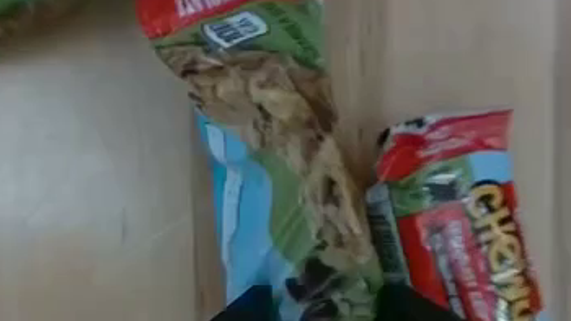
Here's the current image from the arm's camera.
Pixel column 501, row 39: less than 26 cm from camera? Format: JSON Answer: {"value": true}
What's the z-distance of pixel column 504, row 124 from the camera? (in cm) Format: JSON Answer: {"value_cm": 12.0}
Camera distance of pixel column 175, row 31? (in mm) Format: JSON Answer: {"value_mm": 99}
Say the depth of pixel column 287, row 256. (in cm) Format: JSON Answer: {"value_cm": 9.6}
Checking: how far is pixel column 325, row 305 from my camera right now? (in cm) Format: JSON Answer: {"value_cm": 9.6}
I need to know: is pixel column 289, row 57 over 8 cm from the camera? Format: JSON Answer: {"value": true}
